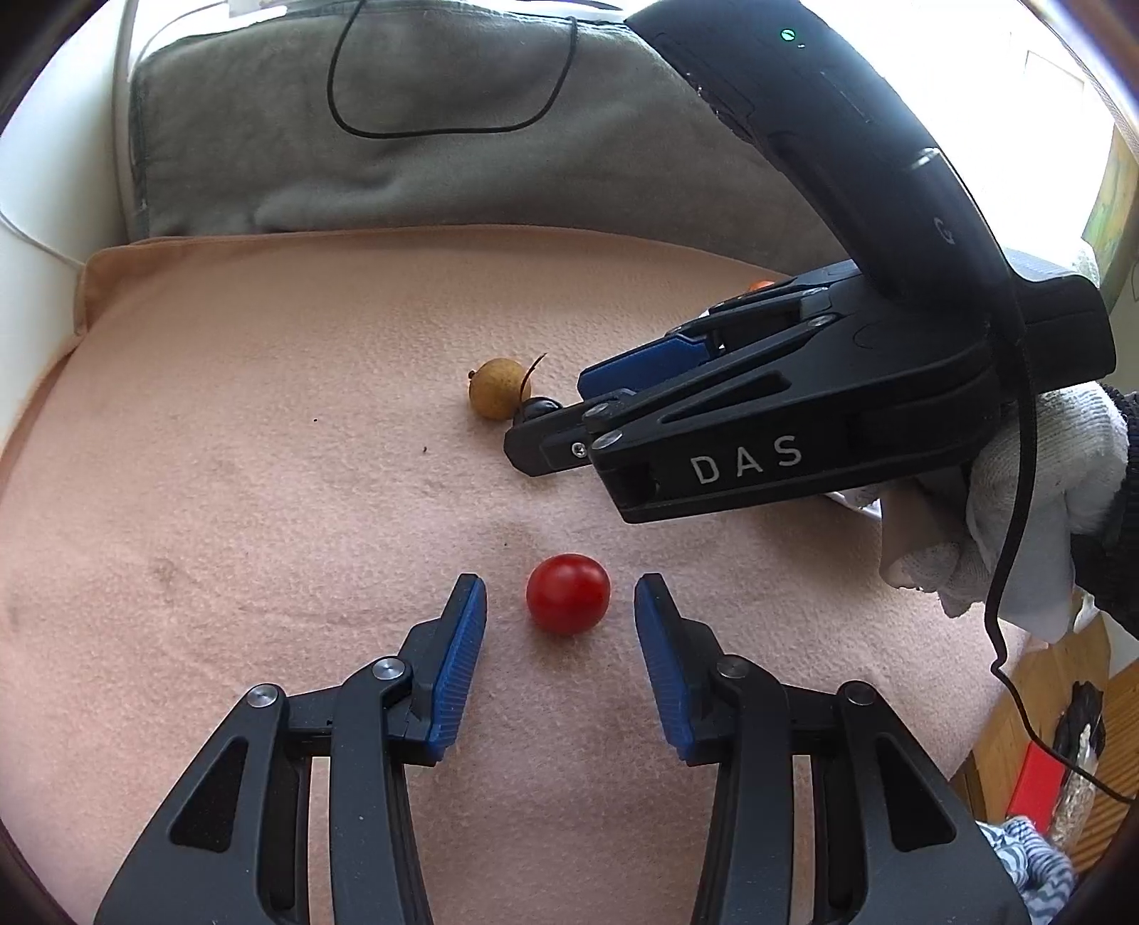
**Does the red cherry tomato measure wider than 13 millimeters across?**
yes

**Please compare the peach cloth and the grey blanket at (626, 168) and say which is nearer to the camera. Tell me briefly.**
Going with the peach cloth.

